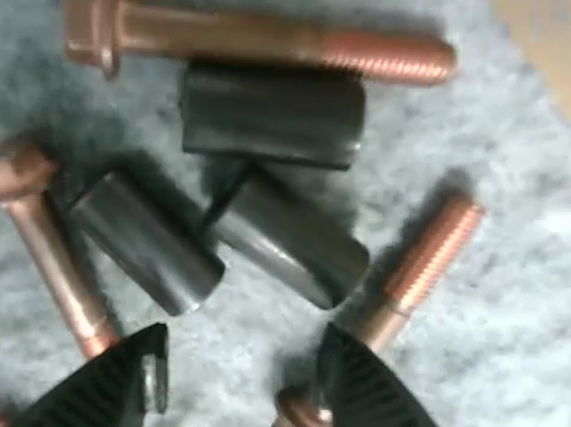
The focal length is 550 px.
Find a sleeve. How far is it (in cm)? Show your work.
Position in the image: (146, 241)
Edge pixels: (90, 187), (206, 298)
Apparent size = √((206 − 90)² + (298 − 187)²) = 161 px
Physical size ≈ 3.4 cm
Distance from the camera = focal length × physical size / apparent size = 550 × 3.4 / 161 = 11.6 cm
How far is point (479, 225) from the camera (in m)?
0.13
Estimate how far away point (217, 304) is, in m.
0.14
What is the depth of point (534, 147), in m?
0.12
